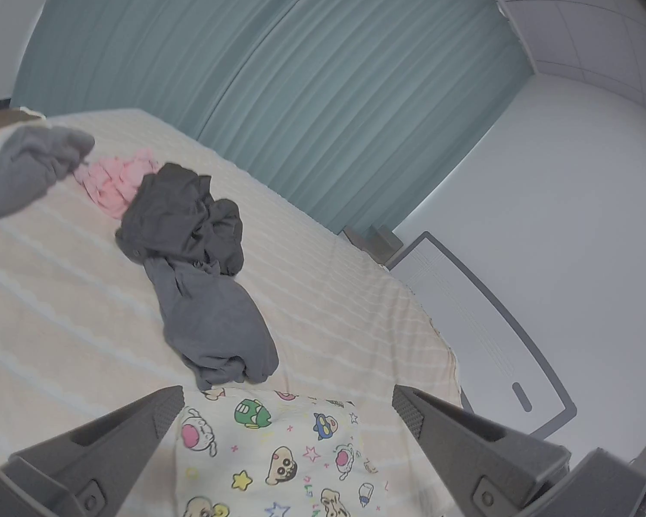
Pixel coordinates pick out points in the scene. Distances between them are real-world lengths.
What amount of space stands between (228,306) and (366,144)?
1.595 meters

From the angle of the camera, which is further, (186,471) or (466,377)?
(466,377)

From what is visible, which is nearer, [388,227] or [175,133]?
[175,133]

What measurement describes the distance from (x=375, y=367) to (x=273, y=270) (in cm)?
39.1

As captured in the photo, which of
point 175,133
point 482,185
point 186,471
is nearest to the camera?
point 186,471

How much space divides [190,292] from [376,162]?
1.664m

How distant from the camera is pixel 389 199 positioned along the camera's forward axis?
1.848 metres

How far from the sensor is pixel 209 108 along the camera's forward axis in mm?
1107

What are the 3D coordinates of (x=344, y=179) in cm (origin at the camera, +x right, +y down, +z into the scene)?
(16.9, -59.0, 165.2)

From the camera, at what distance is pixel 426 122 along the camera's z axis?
1.510 metres

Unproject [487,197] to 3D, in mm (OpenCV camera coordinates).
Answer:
(1179, -446, 1420)

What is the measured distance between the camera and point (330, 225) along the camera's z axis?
1.857 meters

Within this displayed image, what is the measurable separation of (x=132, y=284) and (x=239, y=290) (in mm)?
167

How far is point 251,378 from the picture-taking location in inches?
11.04

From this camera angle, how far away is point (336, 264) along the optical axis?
39.93 inches

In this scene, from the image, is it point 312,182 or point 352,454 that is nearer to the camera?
point 352,454

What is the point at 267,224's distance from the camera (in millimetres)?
807

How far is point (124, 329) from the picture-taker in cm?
20.3

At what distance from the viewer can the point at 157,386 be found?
189mm

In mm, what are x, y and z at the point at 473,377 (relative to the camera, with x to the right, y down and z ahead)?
(797, 584, 954)

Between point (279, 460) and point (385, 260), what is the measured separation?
68.60 inches

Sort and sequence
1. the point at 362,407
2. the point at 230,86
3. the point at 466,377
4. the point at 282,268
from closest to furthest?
the point at 362,407, the point at 282,268, the point at 466,377, the point at 230,86

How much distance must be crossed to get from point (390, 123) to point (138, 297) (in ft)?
5.780
